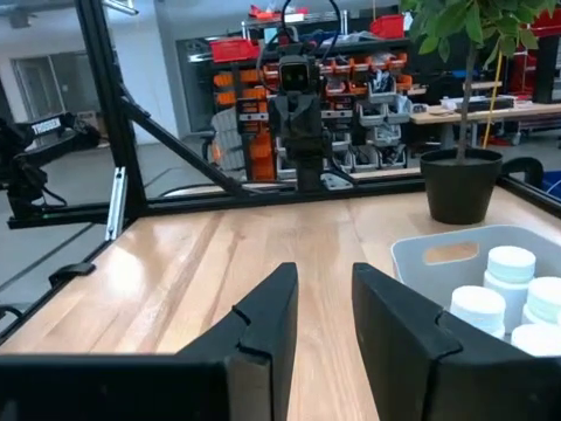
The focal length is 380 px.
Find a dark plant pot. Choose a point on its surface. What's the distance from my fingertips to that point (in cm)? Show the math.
Where the fingertips would meet: at (321, 276), depth ≈ 10.9 cm
Dark plant pot: at (459, 183), depth ≈ 54.6 cm
Forward = object depth - fingertip depth = 54.6 - 10.9 = 43.7 cm
Right of the fingertips ≈ 24.3 cm
Down from the fingertips ≈ -6.0 cm
Straight-line distance = sqrt(forward^2 + right^2 + down^2) = sqrt(43.7^2 + 24.3^2 + (-6.0)^2) = 50.4 cm
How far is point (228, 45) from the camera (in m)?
2.57
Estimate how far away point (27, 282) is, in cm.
246.5
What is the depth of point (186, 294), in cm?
47.2
